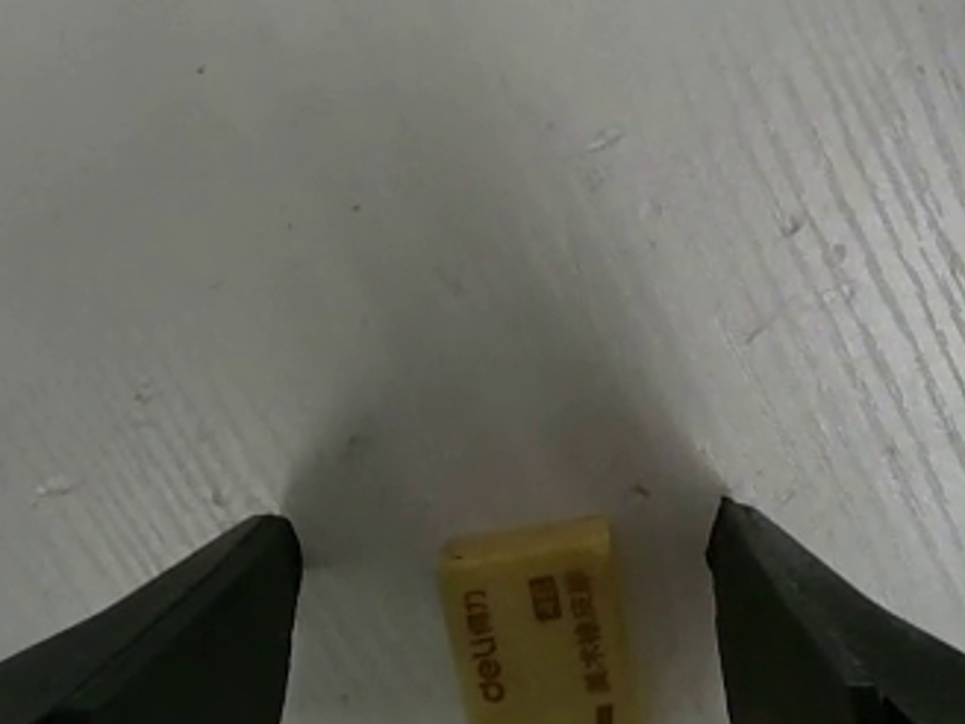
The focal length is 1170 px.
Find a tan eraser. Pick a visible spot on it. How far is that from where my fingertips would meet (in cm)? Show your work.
Where the fingertips would meet: at (503, 538), depth ≈ 14.9 cm
Tan eraser: at (542, 660), depth ≈ 14.2 cm
Ahead = object depth − fingertip depth = 14.2 − 14.9 = -0.7 cm
Right of the fingertips ≈ 0.5 cm
Down from the fingertips ≈ 1.4 cm
Straight-line distance = √(ahead² + right² + down²) = √((-0.7)² + 0.5² + 1.4²) = 1.6 cm
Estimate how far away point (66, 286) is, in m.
0.148
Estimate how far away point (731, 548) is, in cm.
13.8
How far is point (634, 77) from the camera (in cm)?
14.1
